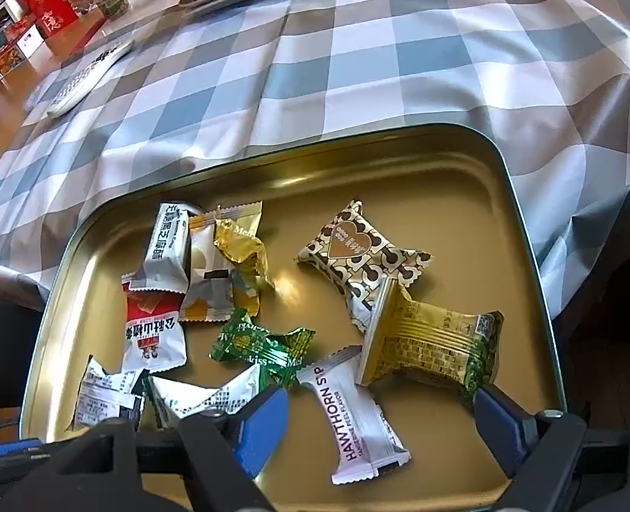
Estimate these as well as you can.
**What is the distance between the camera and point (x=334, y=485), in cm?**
18.4 cm

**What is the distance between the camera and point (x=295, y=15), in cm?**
48.0 cm

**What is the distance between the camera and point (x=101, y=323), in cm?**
28.8 cm

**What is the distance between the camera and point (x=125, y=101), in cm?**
49.9 cm

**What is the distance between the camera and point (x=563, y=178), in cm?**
24.0 cm

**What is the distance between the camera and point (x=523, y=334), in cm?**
19.0 cm

